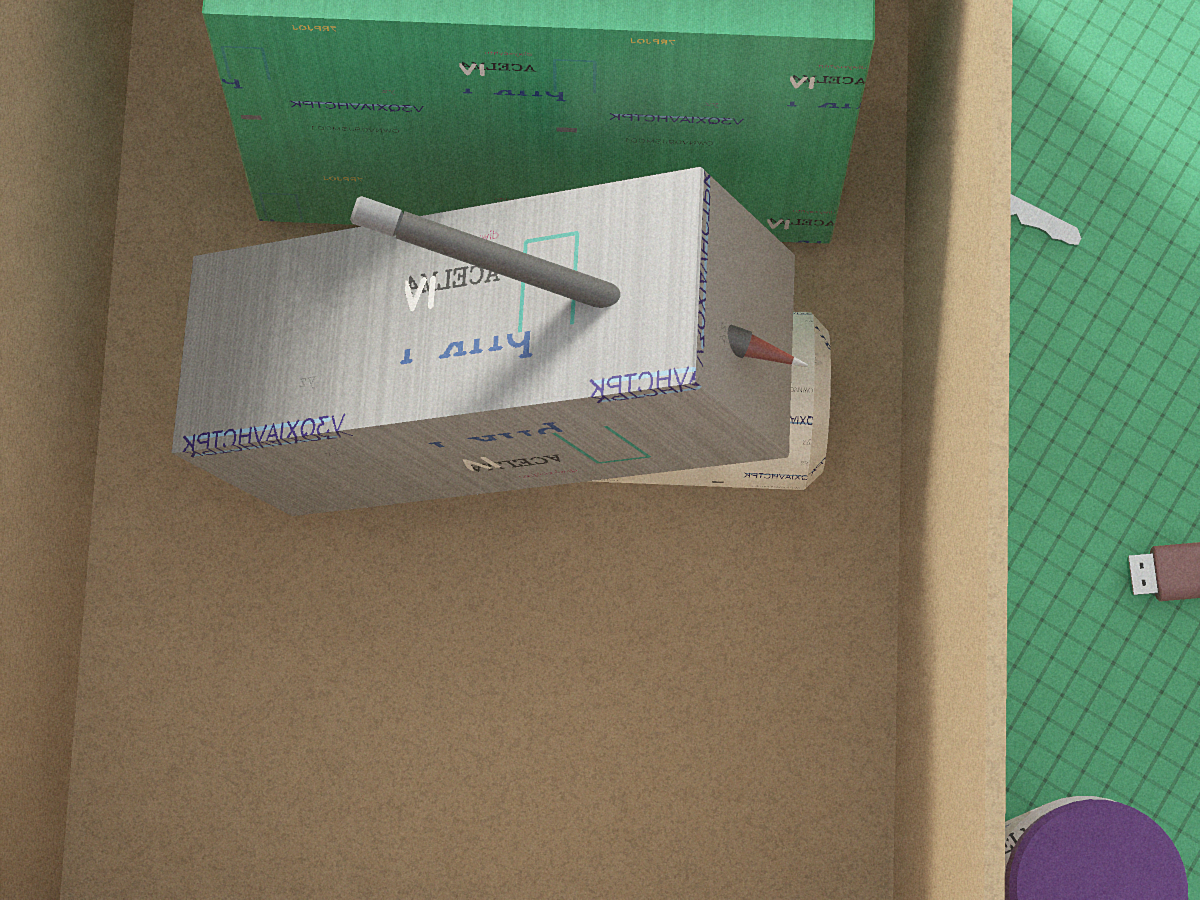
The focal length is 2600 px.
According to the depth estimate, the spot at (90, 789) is 35.9 in from the camera.
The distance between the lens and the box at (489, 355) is 31.5 in.
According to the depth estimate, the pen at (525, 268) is 30.7 in from the camera.
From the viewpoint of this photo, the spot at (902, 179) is 37.7 in away.
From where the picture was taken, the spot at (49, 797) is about 34.7 in away.
